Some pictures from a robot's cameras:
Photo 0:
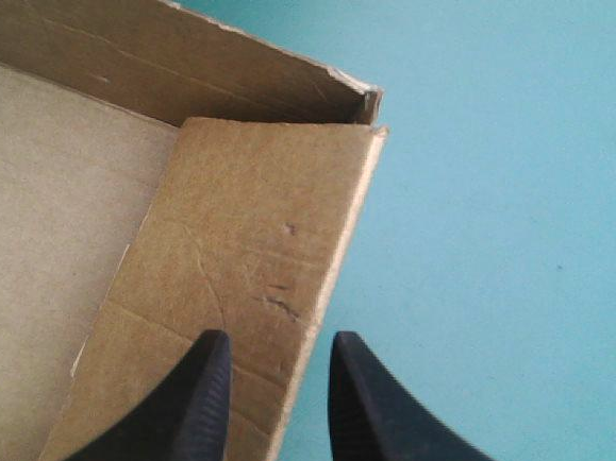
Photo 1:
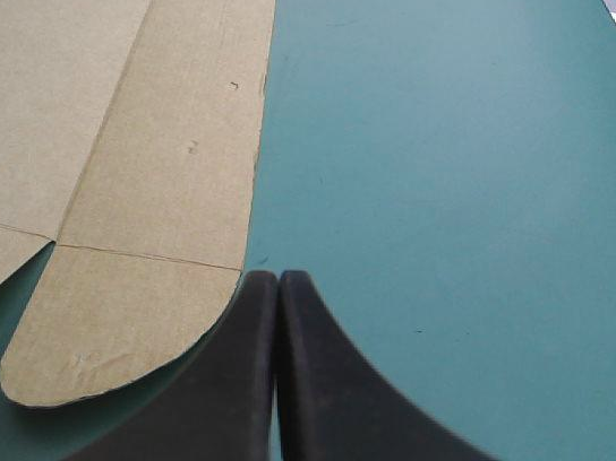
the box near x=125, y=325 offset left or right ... Left by 7.0 cm
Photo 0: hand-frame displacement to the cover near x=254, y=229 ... Left by 0.7 cm / up by 1.9 cm / forward by 4.3 cm
